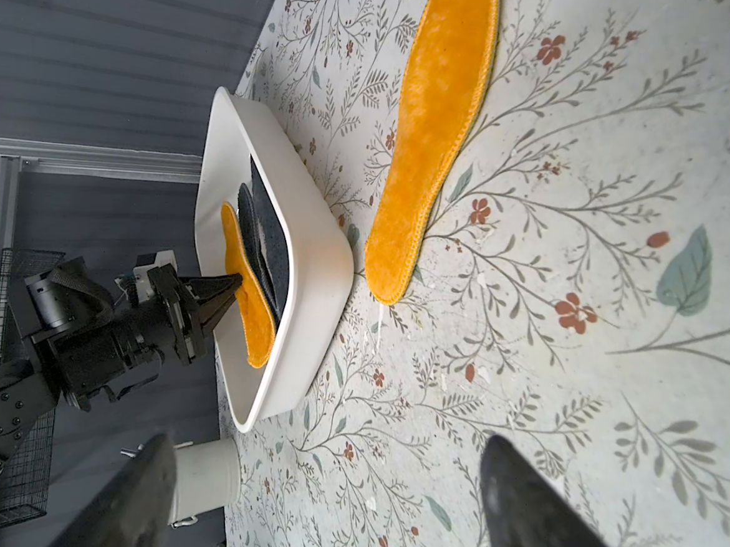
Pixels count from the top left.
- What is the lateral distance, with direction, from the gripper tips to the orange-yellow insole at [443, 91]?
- Should be 7.2 cm right.
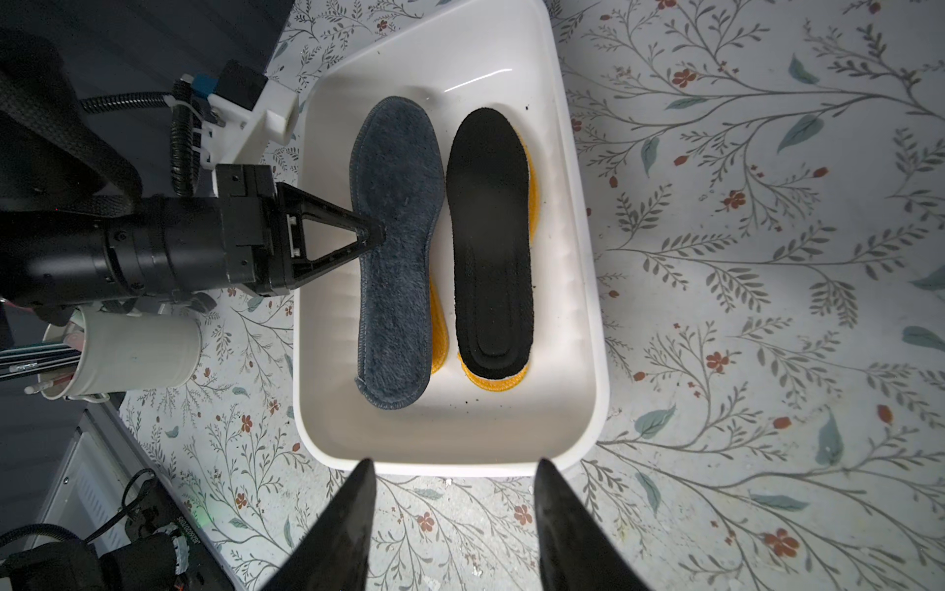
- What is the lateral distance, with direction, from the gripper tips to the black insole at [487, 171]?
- Should be 2.4 cm right.
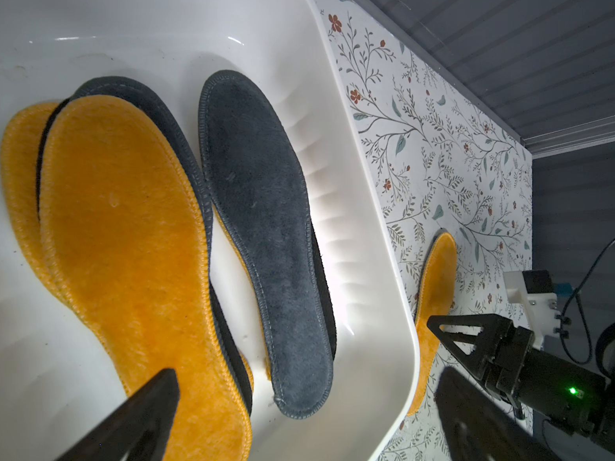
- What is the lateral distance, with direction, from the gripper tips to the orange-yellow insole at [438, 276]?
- Should be 18.8 cm right.
